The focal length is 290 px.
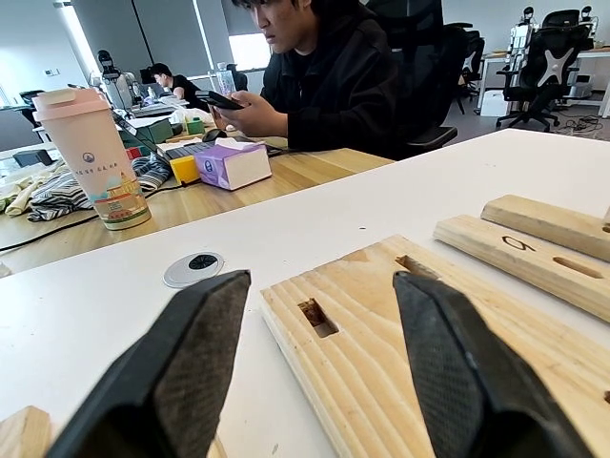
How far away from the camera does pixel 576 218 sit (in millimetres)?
264

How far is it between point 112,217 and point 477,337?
1.632 feet

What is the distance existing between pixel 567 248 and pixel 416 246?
0.138 m

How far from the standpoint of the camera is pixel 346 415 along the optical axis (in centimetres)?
13.4

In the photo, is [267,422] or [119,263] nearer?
[267,422]

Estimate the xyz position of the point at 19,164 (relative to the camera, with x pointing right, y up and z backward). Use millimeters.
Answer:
(-839, 247, -813)

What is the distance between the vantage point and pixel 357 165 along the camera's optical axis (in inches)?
22.57

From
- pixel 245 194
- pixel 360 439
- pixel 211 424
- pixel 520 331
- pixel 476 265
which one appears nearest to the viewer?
pixel 211 424

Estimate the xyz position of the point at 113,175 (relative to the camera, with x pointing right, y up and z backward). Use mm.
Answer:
(-281, 107, -406)

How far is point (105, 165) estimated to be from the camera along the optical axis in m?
0.397

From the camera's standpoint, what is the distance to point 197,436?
63 mm

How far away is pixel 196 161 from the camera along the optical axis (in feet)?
1.883

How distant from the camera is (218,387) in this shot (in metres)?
0.075

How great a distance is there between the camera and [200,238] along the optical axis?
1.149ft

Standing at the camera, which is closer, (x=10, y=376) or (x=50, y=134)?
(x=10, y=376)

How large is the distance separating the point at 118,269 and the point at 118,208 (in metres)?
0.161

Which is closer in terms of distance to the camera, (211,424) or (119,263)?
(211,424)

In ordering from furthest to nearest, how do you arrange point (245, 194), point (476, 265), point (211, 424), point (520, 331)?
point (245, 194) → point (476, 265) → point (520, 331) → point (211, 424)

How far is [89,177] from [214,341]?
447mm

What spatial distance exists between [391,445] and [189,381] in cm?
10.0

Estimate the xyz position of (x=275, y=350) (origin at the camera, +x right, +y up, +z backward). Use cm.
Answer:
(-2.6, -6.9, -20.0)

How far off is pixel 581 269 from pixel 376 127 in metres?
0.614

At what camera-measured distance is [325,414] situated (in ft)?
0.455
